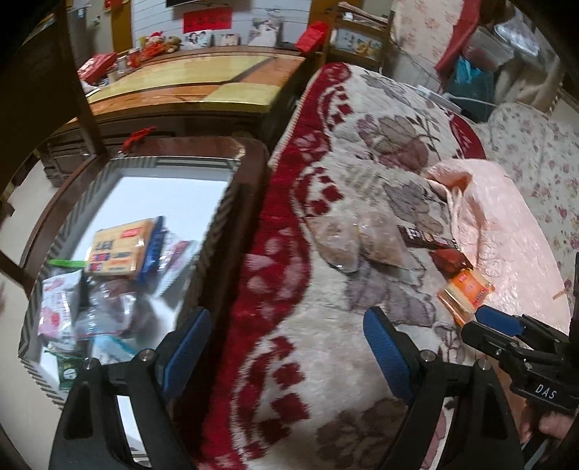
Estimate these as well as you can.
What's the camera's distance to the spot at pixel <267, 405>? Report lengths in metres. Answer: Its depth is about 0.163 metres.
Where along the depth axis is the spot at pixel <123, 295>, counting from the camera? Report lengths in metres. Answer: Maybe 0.144 metres.
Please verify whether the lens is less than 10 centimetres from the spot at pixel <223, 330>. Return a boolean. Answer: false
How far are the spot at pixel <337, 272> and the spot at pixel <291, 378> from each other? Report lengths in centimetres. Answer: 11.8 centimetres
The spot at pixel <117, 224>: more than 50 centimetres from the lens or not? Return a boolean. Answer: false
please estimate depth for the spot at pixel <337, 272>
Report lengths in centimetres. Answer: About 23.2 centimetres from the camera.
